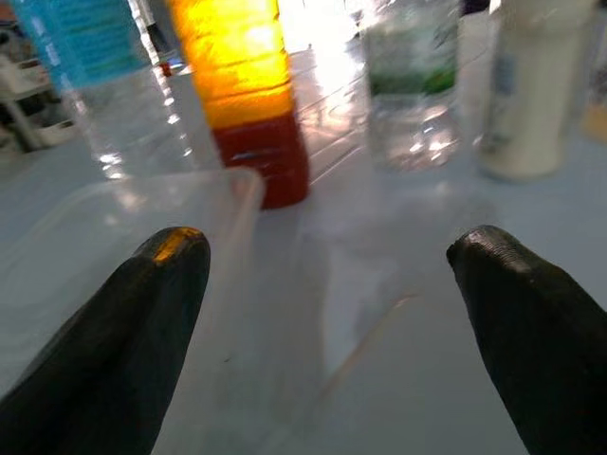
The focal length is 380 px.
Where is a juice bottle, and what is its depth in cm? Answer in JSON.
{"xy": [241, 85], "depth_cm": 21.7}
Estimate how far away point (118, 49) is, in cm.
22.2
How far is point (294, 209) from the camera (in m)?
0.242
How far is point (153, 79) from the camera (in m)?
0.246
